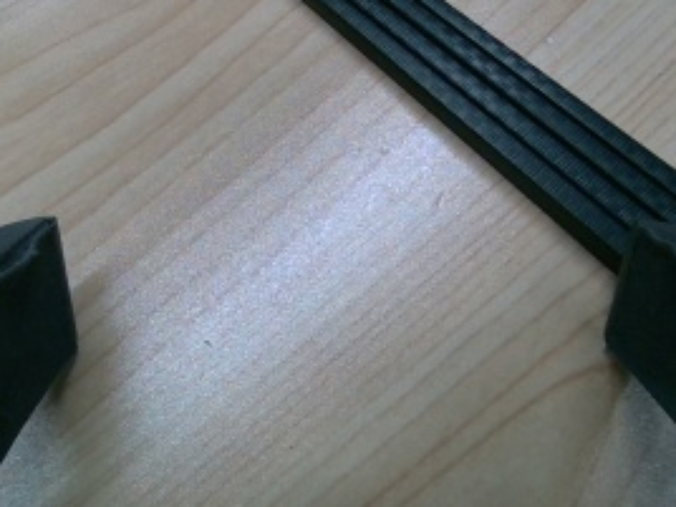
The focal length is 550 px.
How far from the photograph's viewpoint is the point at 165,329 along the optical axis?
9.2 cm

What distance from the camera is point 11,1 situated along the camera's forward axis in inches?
4.62

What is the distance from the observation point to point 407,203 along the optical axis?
105 mm

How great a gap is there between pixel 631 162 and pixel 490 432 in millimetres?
59

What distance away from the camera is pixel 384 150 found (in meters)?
0.109

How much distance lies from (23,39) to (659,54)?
140 mm

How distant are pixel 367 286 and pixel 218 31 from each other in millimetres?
66

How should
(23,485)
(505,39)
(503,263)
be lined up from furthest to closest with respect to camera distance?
(505,39)
(503,263)
(23,485)

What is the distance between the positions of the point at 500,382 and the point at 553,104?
5.7 cm

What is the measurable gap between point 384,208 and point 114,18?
7.4 cm

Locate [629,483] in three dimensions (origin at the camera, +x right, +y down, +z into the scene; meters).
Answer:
(0.046, 0.036, 0.089)

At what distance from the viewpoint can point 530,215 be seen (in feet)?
0.348

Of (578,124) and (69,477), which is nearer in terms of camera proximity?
(69,477)

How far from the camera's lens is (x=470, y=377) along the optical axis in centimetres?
9.3

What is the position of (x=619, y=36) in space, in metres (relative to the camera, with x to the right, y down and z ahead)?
(0.063, -0.049, 0.125)

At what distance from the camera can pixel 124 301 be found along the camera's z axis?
9.4cm

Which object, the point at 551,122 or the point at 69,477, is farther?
the point at 551,122

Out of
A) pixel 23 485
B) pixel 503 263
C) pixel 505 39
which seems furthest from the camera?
pixel 505 39

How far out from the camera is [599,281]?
0.102 meters

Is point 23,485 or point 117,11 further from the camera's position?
point 117,11

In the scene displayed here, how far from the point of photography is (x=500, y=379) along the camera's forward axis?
0.308 ft

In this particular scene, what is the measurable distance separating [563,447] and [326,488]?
0.127 feet

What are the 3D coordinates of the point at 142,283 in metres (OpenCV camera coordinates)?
(-0.035, 0.005, 0.095)
